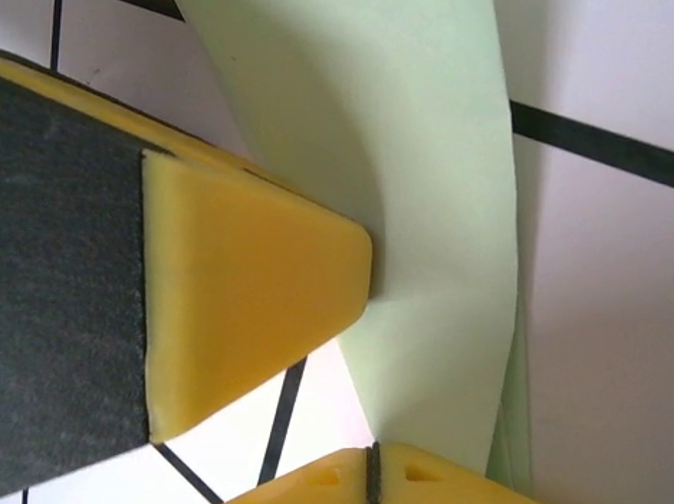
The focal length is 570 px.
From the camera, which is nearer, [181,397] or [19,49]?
[181,397]

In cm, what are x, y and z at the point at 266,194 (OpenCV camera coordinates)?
(-0.8, -0.7, 6.8)

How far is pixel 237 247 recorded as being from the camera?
0.064m

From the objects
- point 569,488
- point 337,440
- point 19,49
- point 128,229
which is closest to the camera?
point 128,229

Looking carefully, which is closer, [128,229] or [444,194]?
[128,229]

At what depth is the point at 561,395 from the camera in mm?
77

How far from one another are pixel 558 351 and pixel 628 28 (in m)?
0.042

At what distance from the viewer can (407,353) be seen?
0.298ft

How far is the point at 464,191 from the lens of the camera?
0.082m

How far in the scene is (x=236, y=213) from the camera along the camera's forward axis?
2.49 inches

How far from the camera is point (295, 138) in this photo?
3.99 inches

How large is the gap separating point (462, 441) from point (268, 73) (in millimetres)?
71

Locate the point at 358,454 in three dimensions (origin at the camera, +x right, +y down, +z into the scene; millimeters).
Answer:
(3, 31, 85)

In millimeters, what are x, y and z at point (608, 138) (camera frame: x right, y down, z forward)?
(34, -14, 69)

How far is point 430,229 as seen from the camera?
8.6 centimetres

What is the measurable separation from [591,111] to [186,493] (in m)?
0.123

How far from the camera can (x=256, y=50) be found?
0.341ft

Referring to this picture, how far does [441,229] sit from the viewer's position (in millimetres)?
85

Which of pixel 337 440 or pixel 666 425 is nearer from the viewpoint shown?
pixel 666 425

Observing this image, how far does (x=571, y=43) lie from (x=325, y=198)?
1.80 inches

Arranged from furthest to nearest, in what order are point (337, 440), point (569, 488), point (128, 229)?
point (337, 440) → point (569, 488) → point (128, 229)

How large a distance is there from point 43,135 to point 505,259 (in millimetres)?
58
